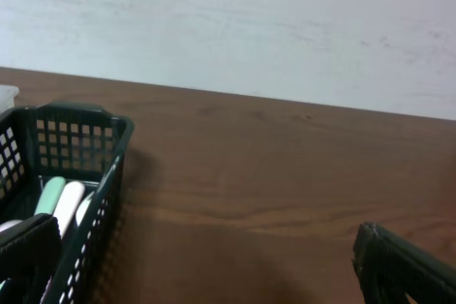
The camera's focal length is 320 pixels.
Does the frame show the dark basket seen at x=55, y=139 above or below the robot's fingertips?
Above.
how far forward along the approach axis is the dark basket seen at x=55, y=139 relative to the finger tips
22.5 cm.
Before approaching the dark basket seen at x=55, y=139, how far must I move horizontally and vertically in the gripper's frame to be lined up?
16.0 cm to the left / 7.9 cm down.
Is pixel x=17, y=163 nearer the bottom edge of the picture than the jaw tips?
No.
